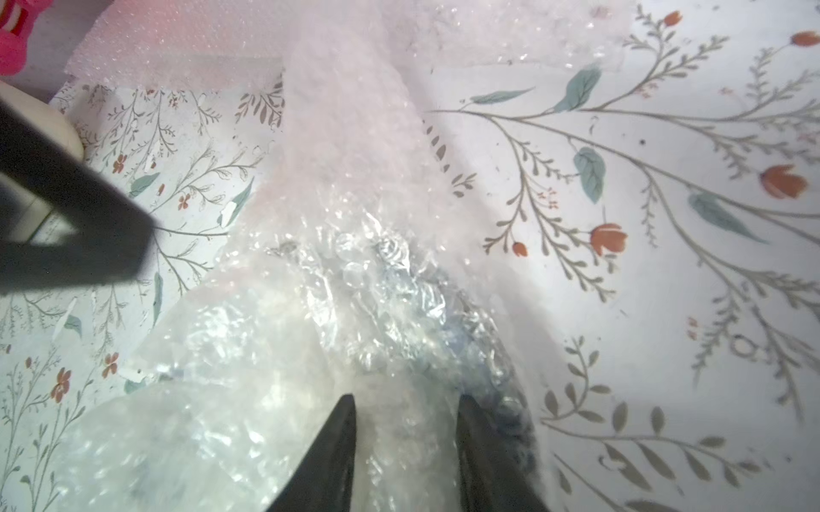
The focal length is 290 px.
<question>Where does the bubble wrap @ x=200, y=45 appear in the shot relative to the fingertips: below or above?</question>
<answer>In the shot, the bubble wrap @ x=200, y=45 is above the fingertips.</answer>
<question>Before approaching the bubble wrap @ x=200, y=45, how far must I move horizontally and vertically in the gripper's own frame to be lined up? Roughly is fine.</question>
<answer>Move the gripper 7 in left and 5 in up.</answer>
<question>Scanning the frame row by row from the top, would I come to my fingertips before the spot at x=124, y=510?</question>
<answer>Yes.</answer>
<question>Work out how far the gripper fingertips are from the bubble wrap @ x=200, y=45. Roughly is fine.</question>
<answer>The bubble wrap @ x=200, y=45 is 13 in away.</answer>
